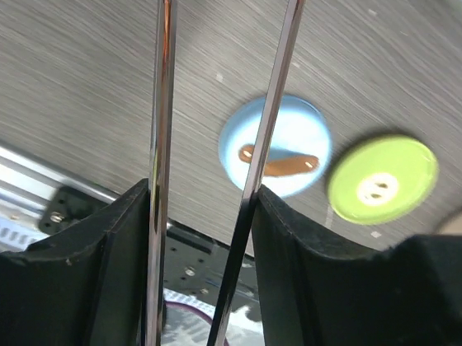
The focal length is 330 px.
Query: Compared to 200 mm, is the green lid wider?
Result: No
